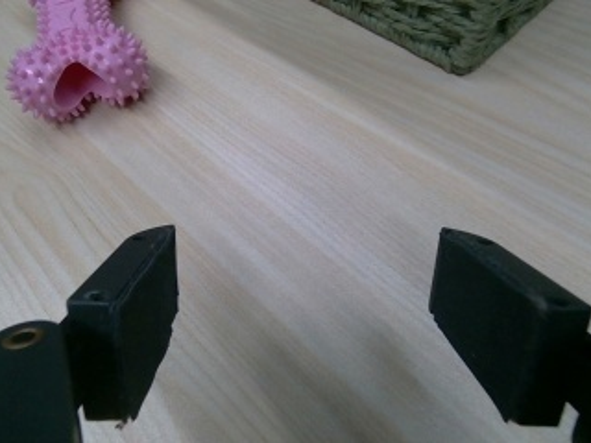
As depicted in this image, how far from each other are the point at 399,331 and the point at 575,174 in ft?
0.298

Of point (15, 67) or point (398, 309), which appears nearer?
point (398, 309)

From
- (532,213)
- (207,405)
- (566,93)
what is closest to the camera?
(207,405)

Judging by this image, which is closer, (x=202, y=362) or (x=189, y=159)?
(x=202, y=362)

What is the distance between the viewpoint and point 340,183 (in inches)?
6.13

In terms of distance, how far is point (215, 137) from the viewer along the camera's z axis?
16.9cm

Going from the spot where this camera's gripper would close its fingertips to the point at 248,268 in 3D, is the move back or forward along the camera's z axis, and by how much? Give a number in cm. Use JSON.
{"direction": "forward", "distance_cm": 2.7}

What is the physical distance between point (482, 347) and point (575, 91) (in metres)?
0.145

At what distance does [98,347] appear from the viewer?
0.207ft

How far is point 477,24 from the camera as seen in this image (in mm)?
159

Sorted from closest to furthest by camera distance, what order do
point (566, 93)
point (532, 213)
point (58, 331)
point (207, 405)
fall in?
point (58, 331)
point (207, 405)
point (532, 213)
point (566, 93)

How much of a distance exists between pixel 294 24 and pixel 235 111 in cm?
6.2

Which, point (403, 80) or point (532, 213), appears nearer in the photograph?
point (532, 213)

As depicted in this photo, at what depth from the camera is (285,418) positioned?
0.117 metres

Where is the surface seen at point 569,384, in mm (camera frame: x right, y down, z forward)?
(45, 27, 70)

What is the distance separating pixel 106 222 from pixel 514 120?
0.166 m

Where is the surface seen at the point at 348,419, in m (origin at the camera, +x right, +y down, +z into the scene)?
(0.015, 0.057, 0.117)

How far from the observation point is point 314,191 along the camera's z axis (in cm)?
15.5

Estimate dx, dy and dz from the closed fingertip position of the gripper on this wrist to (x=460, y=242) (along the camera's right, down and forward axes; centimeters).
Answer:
(3.5, -0.2, -2.4)

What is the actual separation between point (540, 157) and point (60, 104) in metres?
0.194

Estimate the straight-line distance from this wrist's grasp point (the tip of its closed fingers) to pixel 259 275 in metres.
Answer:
0.032

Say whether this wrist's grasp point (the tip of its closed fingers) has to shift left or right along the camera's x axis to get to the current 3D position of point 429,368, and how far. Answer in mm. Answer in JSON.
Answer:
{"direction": "right", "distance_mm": 40}

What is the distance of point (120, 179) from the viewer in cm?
16.0

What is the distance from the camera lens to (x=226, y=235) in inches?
5.76

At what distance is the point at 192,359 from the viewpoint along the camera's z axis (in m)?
0.125

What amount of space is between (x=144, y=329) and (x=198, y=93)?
13.5 cm

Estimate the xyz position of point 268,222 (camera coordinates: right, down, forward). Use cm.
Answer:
(-1.0, 0.0, 14.9)
